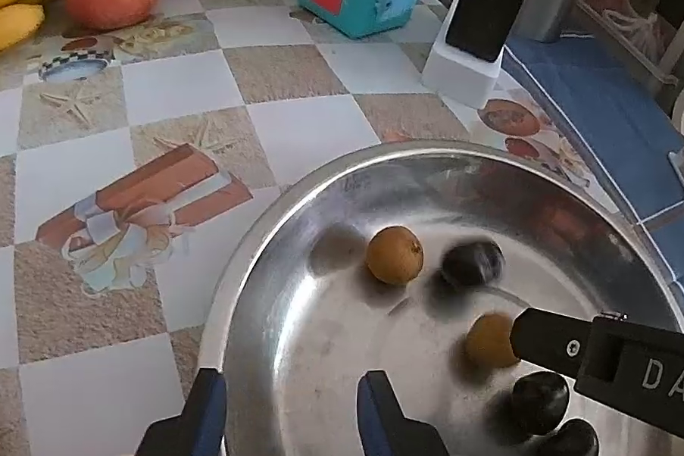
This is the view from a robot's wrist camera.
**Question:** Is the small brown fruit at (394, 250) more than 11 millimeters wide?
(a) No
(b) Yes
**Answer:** (b) Yes

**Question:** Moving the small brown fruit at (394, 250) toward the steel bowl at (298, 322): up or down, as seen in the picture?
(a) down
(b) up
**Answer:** (a) down

